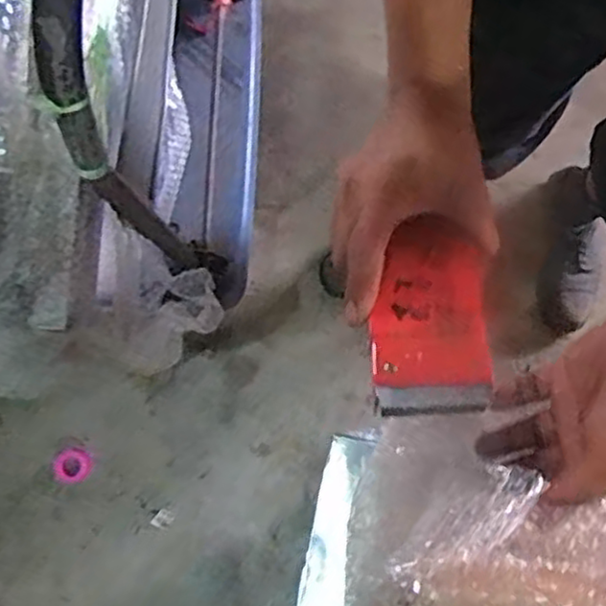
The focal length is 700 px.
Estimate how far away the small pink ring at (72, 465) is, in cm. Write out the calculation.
Endpoints: (52, 465), (92, 465)
Physical size ~ 6.8 cm
Size in the image = 92 - 52 = 40 px
Distance from the camera = focal length * physical size / size in the image = 700 * 6.8 / 40 = 119.0 cm
